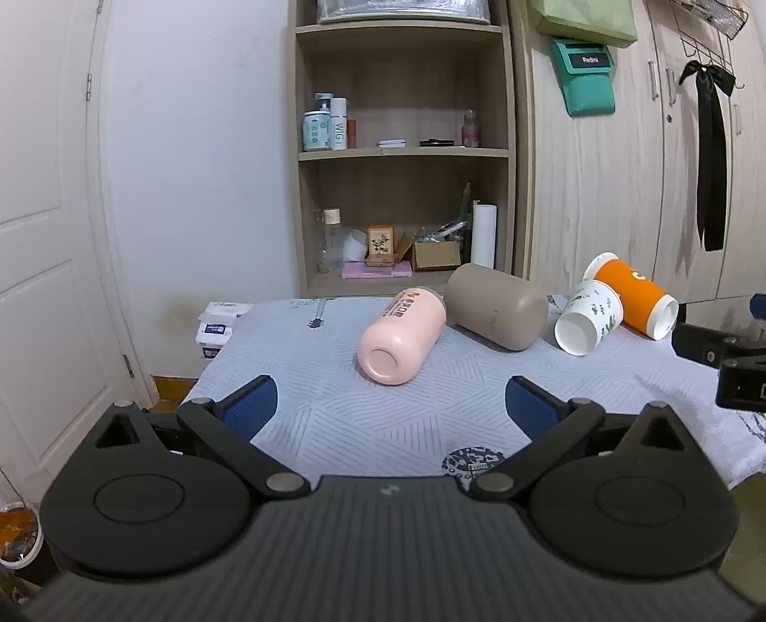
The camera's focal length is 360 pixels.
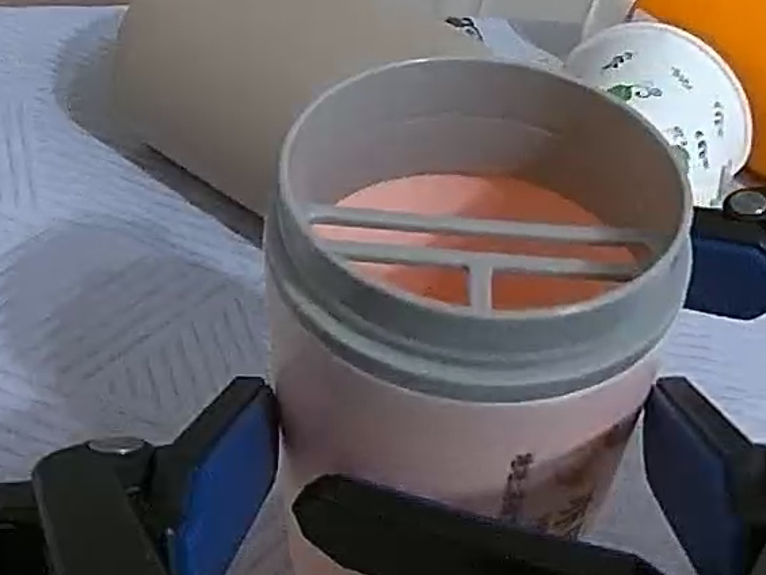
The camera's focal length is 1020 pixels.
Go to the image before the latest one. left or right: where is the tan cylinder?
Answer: right
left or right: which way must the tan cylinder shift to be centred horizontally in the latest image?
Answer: right
